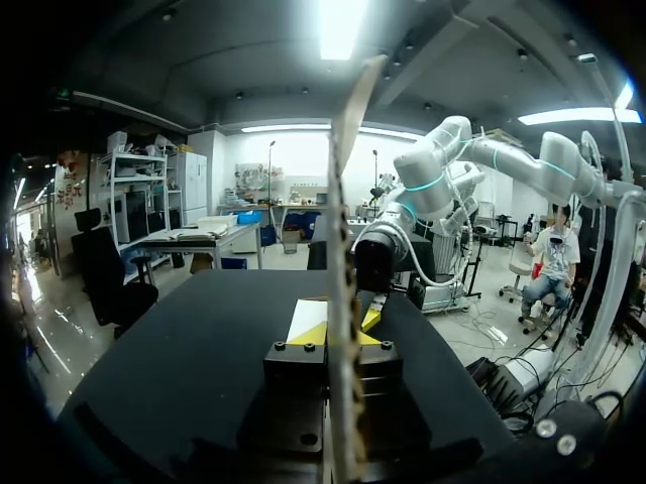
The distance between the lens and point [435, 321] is 162.7 cm.
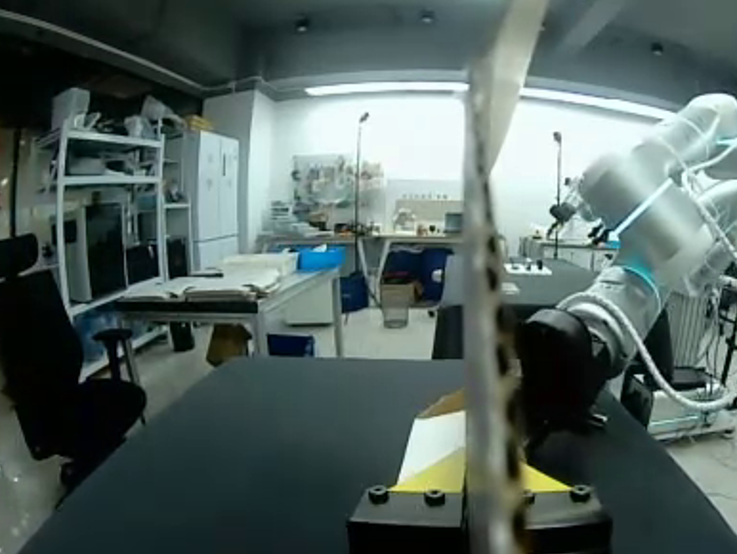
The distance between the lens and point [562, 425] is 33.5 cm.
